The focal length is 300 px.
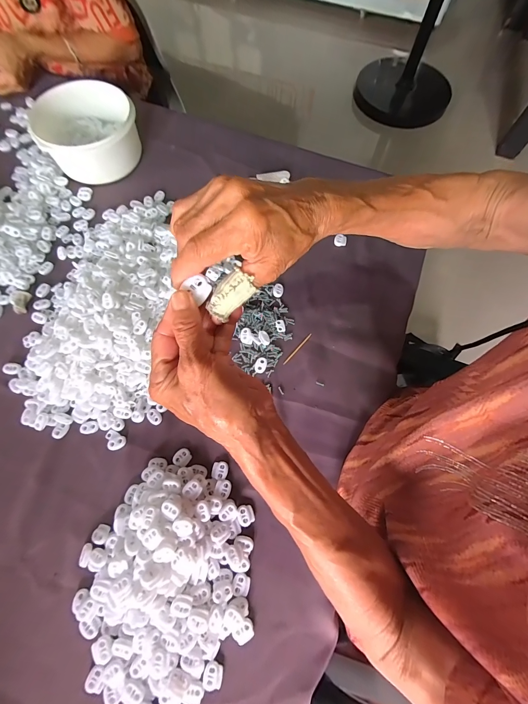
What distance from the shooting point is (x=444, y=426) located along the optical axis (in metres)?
0.266

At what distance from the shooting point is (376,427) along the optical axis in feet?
1.236

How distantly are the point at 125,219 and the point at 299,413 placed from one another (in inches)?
16.05

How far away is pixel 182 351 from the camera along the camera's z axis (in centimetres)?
20.0

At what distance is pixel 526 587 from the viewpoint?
0.167 m

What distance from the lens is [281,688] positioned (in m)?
0.306

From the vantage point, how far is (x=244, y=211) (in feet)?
0.591

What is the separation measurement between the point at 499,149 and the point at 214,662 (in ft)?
5.918

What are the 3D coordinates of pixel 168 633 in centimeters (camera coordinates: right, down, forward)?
(-9.7, 28.6, 31.0)

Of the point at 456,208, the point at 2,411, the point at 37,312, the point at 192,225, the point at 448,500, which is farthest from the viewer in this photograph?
the point at 37,312

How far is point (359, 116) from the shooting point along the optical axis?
4.499 feet

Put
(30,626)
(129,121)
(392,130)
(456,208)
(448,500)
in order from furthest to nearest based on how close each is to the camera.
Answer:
(392,130), (129,121), (30,626), (456,208), (448,500)

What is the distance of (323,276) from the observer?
1.579ft

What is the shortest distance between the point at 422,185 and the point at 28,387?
1.655ft

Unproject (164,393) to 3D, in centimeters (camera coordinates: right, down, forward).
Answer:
(-6.9, 2.9, 21.0)

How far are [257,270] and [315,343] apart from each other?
9.78 inches

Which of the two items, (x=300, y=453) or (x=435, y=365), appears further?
(x=435, y=365)

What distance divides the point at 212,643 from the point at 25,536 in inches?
9.51

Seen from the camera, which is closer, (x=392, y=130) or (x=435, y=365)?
(x=435, y=365)

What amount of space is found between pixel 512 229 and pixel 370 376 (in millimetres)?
222

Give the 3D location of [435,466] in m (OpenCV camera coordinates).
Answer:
(0.157, 0.105, 0.279)

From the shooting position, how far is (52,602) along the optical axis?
1.080ft
